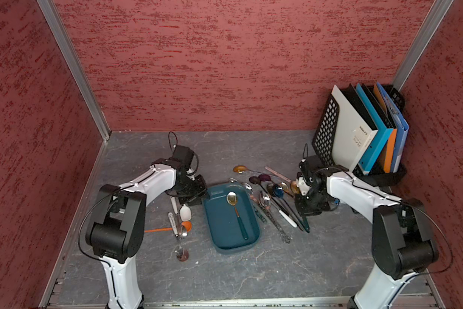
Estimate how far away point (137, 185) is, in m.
0.572
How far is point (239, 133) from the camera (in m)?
1.238
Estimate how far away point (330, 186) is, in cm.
67.6
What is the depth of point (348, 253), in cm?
89.2
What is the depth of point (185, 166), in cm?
82.3
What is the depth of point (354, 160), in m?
0.922
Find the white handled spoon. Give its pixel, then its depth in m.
(280, 212), 0.973 m
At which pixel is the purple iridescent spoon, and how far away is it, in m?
(257, 180), 1.069 m
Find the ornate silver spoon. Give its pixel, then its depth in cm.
(264, 198), 98.4 cm
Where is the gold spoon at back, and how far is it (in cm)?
(241, 169), 111.3 cm
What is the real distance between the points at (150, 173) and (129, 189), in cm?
10.3
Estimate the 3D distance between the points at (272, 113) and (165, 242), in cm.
68.2
